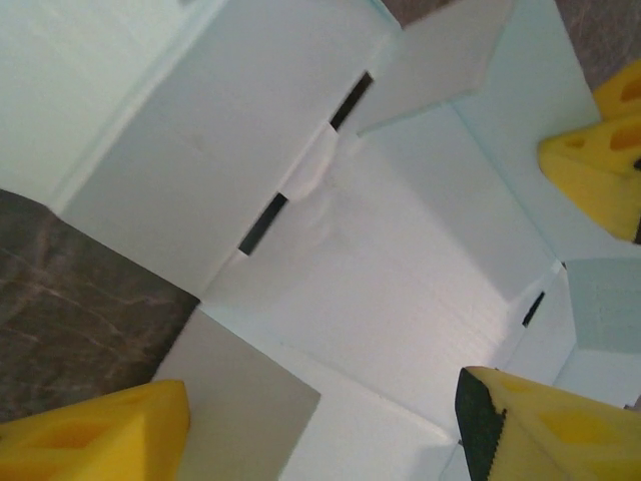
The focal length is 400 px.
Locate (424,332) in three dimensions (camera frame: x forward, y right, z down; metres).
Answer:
(0.165, 0.046, 0.038)

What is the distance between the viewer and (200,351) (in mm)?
109

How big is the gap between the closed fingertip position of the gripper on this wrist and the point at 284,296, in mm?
43

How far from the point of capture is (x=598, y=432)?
6.4 cm

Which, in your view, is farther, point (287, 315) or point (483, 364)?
point (483, 364)

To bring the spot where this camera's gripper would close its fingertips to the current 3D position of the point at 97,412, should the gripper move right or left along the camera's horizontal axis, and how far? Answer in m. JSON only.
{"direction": "left", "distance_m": 0.042}

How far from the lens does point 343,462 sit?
0.154 meters

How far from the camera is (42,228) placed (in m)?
0.096

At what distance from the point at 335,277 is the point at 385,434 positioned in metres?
0.075

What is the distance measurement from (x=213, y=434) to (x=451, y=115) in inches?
5.34

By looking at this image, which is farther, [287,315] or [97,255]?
[287,315]

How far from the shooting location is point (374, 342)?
0.500 feet

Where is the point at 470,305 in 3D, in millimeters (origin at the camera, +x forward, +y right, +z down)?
(177, 70, 29)

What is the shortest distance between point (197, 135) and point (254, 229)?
1.27 inches

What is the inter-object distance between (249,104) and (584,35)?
0.591 ft

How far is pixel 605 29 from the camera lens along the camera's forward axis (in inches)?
7.88

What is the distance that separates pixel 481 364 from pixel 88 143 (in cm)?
18.2

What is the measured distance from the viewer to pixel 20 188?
0.305 ft

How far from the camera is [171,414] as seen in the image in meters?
0.085

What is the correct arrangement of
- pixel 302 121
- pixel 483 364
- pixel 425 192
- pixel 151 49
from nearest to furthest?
pixel 151 49 → pixel 302 121 → pixel 425 192 → pixel 483 364

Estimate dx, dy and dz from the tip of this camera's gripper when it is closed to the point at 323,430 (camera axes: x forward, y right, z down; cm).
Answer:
(5.3, 0.2, 3.6)

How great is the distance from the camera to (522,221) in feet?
0.601

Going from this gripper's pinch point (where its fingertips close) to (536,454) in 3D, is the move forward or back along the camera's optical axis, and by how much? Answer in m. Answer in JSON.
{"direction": "back", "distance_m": 0.034}

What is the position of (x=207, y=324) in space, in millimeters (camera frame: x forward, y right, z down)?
(114, -31, 24)

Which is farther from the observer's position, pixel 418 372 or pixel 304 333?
pixel 418 372

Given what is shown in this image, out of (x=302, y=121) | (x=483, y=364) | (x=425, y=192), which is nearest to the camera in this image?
(x=302, y=121)

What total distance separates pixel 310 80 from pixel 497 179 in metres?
0.095
